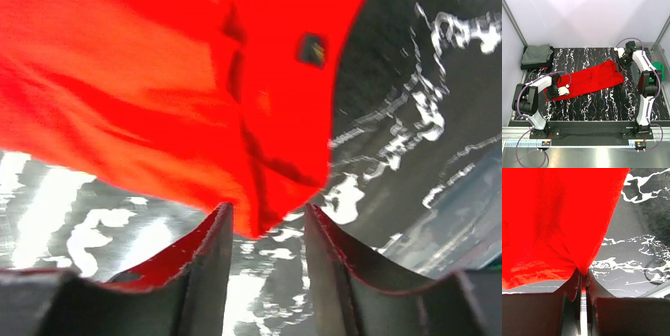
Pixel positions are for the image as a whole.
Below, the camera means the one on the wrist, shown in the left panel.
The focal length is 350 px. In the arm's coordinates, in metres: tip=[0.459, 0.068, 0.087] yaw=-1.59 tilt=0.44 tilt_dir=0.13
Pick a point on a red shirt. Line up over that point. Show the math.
Red shirt: at (206, 81)
Spot straight below the gripper: (278, 142)
Offset right in the image: about -0.042 m
Offset up in the image: about 0.039 m
Image right, in the arm's axes = (cos(yaw), sin(yaw)) = (cos(-1.59), sin(-1.59)) = (-0.019, -1.000)
Image up, in the arm's axes = (-sin(yaw), cos(yaw)) = (1.000, -0.019)
Move = offset right * image right + offset up * image up = -0.042 * (-0.019, -1.000) + 0.039 * (1.000, -0.019) = (0.040, 0.041) m
Goal = tip + move = (0.459, 0.068) + (0.040, 0.041) = (0.499, 0.109) m
Distance to move = sqrt(0.040^2 + 0.041^2) = 0.057 m
Lined up already (within 0.02 m)? 0.057 >= 0.02, so no
